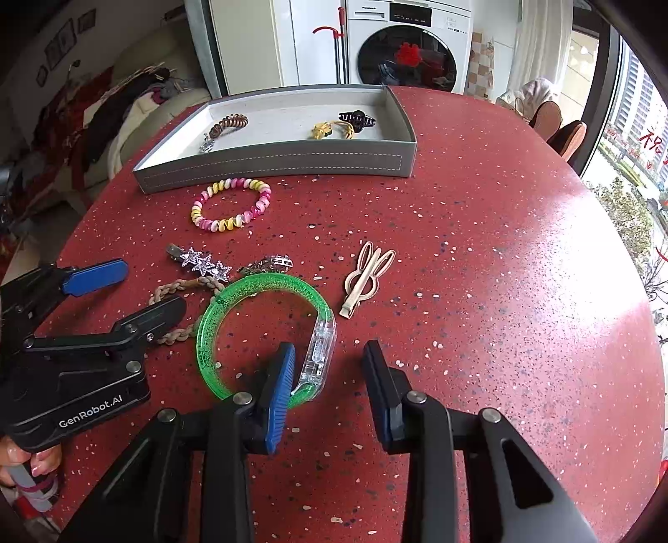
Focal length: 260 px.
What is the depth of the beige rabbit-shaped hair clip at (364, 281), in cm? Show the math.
Actual span ≈ 2.0 cm
Edges: (349, 273), (378, 289)
Span in pixels = sqrt((378 - 349)^2 + (289 - 273)^2) = 33 px
Distance from the camera = focal length * actual span / span in pixels = 260 * 2.0 / 33 = 15.8 cm
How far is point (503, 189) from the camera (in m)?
0.201
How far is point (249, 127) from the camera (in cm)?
28.6
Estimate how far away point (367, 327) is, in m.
0.138
